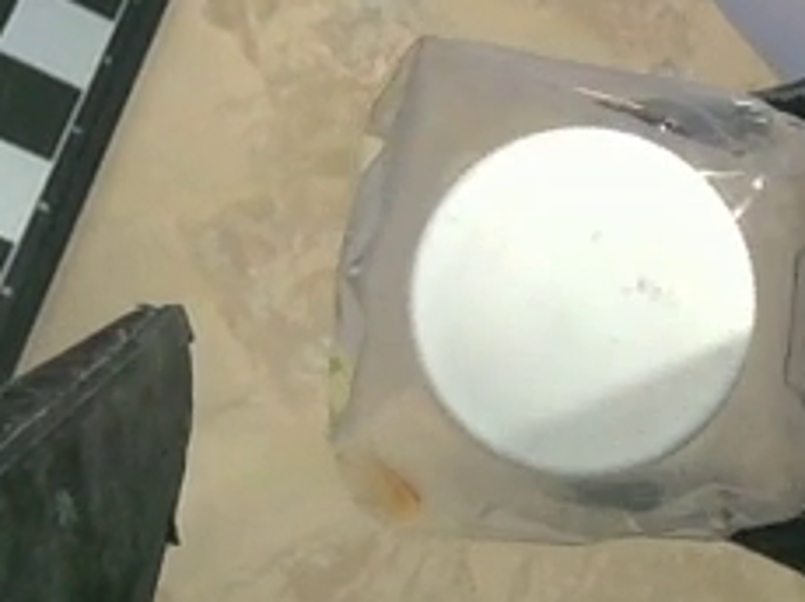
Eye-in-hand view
Should the white cap at column 586, row 299 be slid right or left to be centred horizontally, assuming the camera doesn't move?
Answer: Left
Robot gripper fingers open to 20 millimeters: is the white cap at column 586, row 299 narrow enough to fit between them? Reply YES or NO.
Answer: NO
